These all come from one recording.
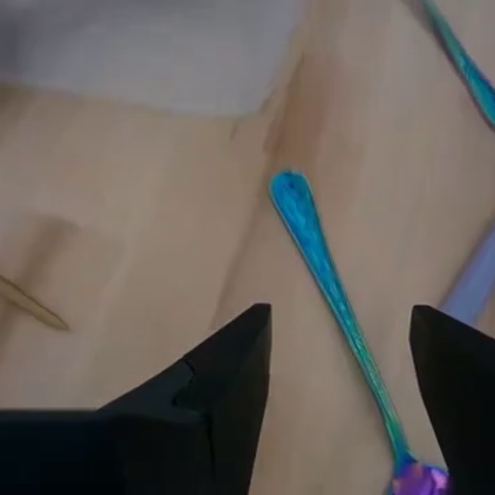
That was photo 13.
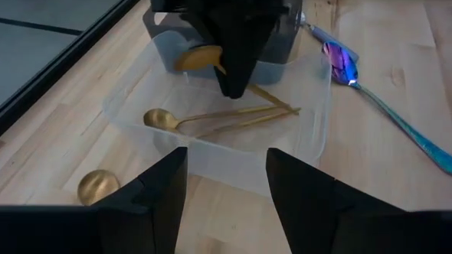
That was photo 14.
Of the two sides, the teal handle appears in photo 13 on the right.
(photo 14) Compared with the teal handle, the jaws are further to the left in the image.
